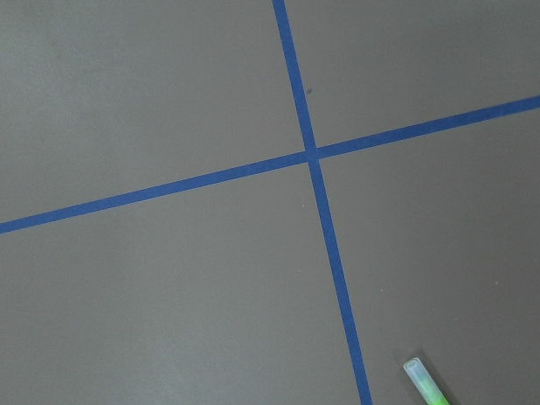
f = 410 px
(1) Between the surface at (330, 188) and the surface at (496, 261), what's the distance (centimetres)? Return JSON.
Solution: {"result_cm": 15.5}
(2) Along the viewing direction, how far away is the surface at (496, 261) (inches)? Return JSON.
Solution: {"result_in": 13.6}
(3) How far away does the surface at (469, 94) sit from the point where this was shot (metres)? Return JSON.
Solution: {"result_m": 0.343}
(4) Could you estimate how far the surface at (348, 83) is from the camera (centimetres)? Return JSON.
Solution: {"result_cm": 35.6}
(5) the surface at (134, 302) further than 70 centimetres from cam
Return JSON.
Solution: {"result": false}
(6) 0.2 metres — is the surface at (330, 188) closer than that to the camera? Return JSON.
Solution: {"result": false}
